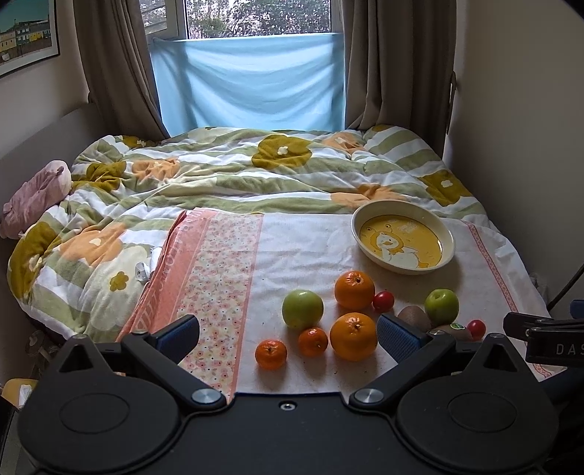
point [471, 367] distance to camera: 6 cm
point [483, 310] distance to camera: 36 cm
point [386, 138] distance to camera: 122 cm
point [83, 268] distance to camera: 67 cm
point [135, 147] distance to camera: 131 cm
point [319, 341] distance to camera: 32 cm
